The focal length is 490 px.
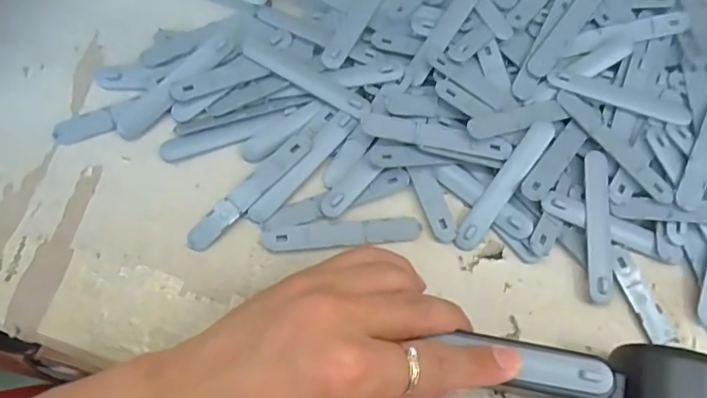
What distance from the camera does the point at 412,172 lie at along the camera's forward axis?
314mm

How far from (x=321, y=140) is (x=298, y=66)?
56 mm

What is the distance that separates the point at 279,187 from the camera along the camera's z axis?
304mm

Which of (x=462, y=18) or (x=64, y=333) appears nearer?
(x=64, y=333)

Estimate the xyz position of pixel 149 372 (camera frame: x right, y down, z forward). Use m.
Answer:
(-0.089, 0.076, 0.213)

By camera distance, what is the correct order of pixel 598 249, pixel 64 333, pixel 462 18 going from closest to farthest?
pixel 64 333, pixel 598 249, pixel 462 18

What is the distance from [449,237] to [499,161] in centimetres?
5.8

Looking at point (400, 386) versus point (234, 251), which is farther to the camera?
point (234, 251)

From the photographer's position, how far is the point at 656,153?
31.4 centimetres

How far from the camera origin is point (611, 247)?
0.301 metres

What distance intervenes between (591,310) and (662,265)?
5.5 centimetres

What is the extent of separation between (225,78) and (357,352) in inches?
8.23

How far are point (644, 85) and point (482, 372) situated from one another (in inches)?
9.26

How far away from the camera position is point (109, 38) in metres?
0.339

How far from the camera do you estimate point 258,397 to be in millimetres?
200

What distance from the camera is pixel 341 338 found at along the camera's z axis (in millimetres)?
196

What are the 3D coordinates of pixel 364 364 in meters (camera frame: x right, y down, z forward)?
(0.004, 0.065, 0.192)

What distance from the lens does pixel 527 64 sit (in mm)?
333

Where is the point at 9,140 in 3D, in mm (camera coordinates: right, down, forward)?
(-212, -36, 301)

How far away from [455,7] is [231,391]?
0.284m

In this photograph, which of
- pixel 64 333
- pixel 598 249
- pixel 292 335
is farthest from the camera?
pixel 598 249

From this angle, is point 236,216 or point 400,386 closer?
point 400,386

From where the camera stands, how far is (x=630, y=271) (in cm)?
29.8
